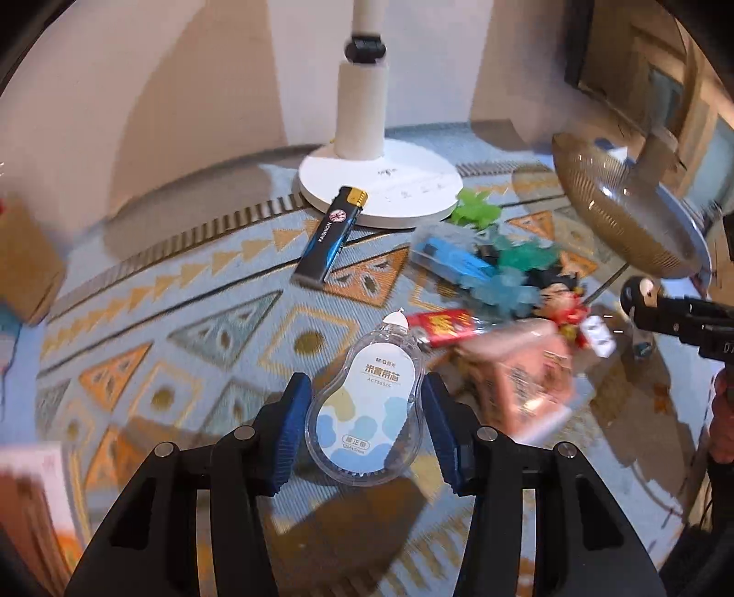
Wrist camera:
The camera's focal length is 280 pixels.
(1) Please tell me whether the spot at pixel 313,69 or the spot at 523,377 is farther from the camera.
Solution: spot at pixel 313,69
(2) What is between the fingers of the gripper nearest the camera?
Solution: a clear correction tape dispenser with a printed label
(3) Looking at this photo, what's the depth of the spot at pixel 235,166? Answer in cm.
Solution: 26
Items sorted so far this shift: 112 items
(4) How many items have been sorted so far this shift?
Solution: 112 items
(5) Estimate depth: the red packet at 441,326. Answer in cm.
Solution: 16
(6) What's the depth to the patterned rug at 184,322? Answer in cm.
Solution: 16
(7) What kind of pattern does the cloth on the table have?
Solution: geometric triangles and diamonds
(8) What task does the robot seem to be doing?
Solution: It seems to be picking up or putting down a small item on a cluttered table.
